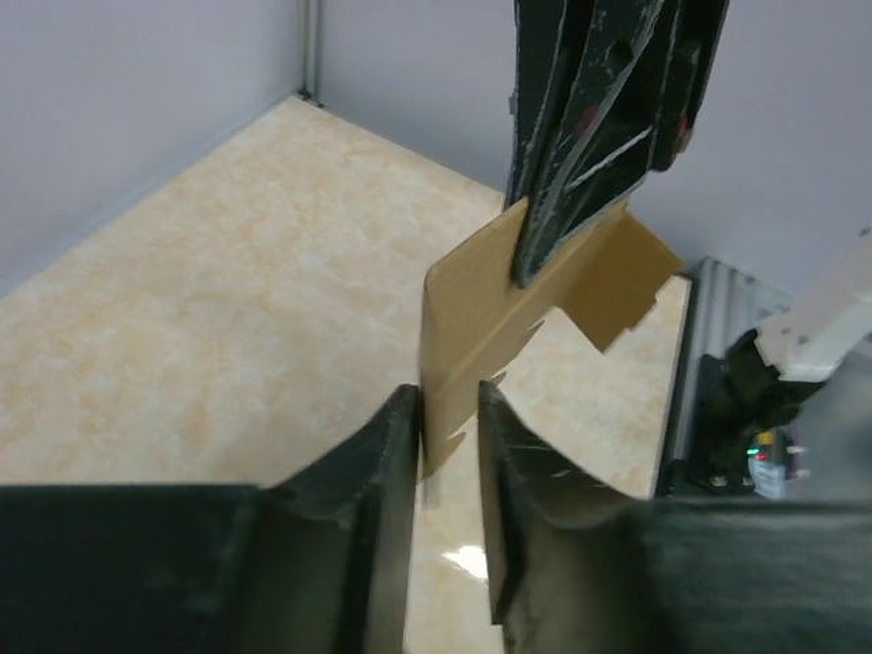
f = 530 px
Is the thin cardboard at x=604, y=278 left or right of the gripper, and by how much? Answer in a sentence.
To line the gripper up with the thin cardboard at x=604, y=278, it needs to move 95 millimetres to the right.

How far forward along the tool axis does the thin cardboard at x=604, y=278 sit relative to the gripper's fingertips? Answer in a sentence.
The remaining forward travel before the fingers are even with the thin cardboard at x=604, y=278 is 150 millimetres.

